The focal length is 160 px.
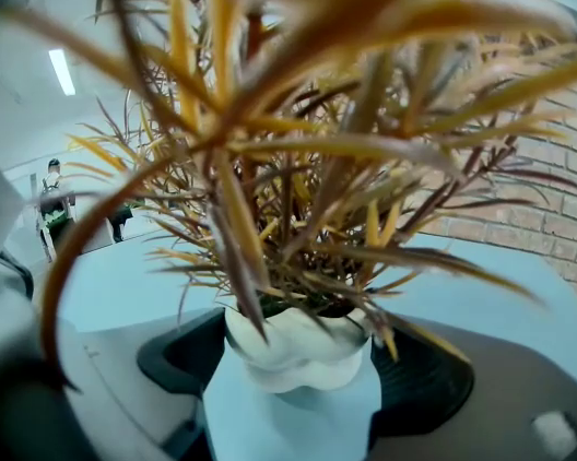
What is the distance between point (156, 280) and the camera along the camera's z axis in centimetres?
23.5

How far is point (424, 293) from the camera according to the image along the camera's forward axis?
167mm

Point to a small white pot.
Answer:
[295, 351]

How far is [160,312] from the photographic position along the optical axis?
0.166 m

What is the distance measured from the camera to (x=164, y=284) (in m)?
0.223

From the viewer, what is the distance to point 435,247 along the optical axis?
0.281m

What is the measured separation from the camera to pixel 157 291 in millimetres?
207

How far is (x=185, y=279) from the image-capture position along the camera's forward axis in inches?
9.36

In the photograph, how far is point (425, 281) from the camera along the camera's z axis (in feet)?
0.618
